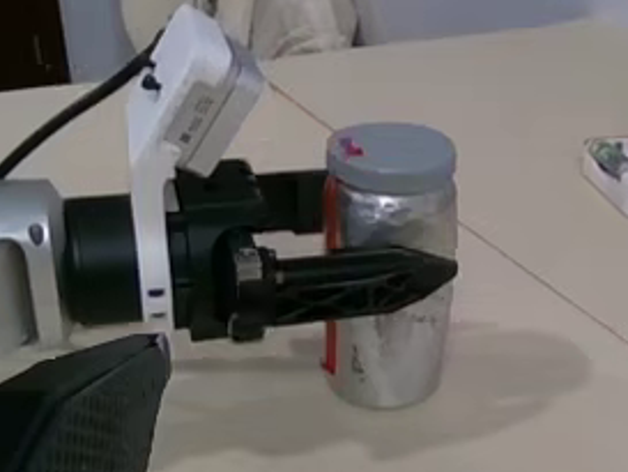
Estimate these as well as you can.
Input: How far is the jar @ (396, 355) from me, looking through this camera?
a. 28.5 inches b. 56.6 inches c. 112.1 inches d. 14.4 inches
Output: d. 14.4 inches
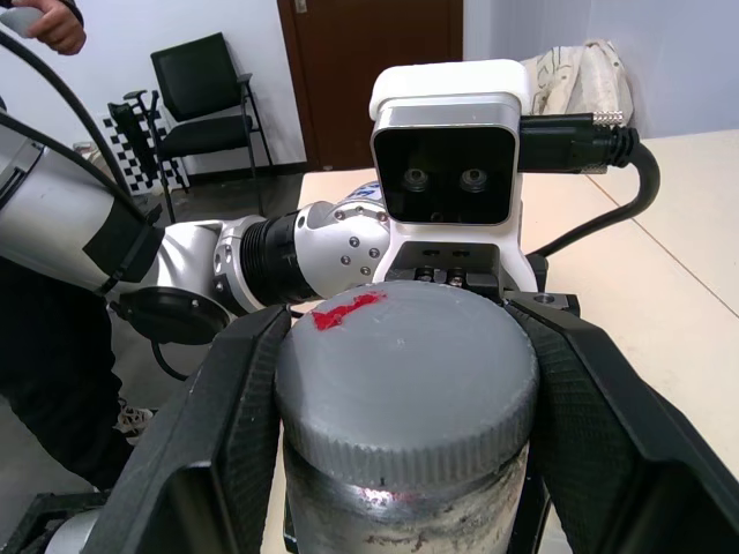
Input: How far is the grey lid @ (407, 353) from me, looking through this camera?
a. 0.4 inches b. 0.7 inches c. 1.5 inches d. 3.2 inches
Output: d. 3.2 inches
